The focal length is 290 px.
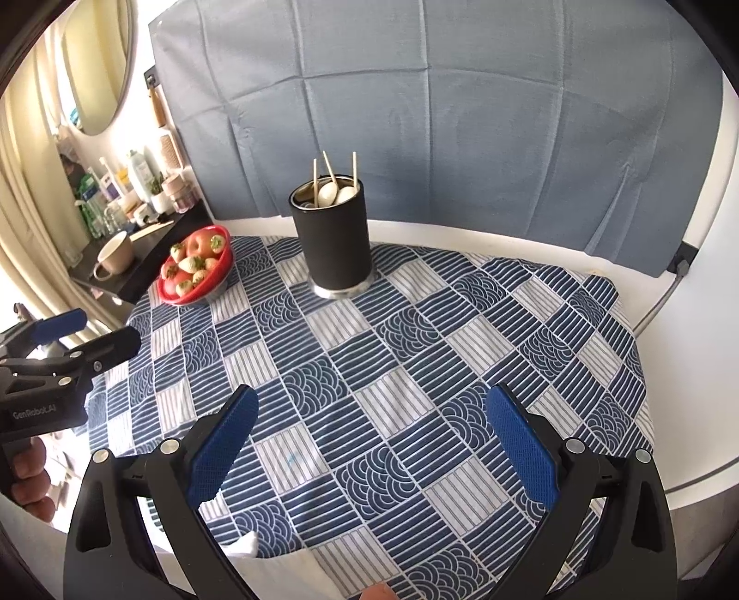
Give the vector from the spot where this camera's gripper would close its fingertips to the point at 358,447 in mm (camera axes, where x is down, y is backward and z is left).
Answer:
(127, -174, 13)

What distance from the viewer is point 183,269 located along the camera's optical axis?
0.41 metres

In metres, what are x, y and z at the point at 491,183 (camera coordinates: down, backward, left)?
(-0.212, -0.427, -0.213)

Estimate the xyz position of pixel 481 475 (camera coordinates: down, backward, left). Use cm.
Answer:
(19.1, -26.3, -12.9)

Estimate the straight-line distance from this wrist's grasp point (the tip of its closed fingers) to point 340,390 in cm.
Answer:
23.6

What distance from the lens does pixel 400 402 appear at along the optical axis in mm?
335

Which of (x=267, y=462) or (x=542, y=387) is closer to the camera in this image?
(x=267, y=462)

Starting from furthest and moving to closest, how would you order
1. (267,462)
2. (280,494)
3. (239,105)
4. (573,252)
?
(573,252) → (239,105) → (267,462) → (280,494)

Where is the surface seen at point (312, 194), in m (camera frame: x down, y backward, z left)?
(-0.170, -0.403, 0.085)

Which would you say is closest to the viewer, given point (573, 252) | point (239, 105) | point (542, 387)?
point (542, 387)

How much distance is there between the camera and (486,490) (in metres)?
0.25

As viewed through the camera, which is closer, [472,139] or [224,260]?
[472,139]

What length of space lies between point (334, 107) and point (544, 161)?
0.36 m

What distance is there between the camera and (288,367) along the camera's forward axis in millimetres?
379

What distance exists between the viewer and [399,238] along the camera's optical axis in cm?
53.9

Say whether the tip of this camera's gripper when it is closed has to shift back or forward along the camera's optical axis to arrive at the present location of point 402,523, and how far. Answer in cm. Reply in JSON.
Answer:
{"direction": "forward", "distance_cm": 11.0}

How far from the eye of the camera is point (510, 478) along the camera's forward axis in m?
0.25

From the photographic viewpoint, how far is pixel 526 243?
48.6cm

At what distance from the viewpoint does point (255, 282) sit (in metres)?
0.49

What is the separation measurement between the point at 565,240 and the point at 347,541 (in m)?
0.61

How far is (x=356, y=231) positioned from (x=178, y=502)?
1.223 feet

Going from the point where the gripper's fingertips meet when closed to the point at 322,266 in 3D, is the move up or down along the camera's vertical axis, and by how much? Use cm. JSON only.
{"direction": "up", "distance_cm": 9.6}

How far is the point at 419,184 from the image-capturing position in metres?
0.47

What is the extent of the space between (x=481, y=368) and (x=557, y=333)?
0.15 meters

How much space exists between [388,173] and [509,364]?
37.5 cm

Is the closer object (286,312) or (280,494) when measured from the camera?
(280,494)

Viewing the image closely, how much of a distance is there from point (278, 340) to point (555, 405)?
405 mm
